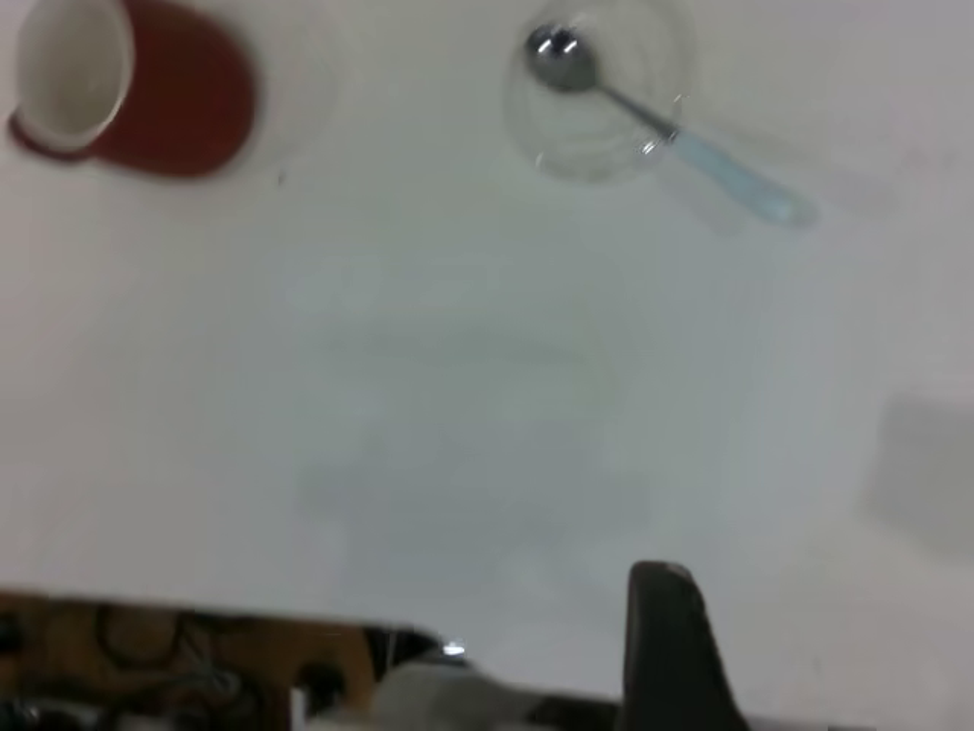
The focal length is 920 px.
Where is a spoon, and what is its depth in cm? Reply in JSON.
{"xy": [563, 61], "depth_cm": 42.0}
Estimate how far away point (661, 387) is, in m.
0.418
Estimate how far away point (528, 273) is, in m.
0.439
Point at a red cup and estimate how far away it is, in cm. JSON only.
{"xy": [140, 84], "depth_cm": 41.8}
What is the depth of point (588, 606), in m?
0.438
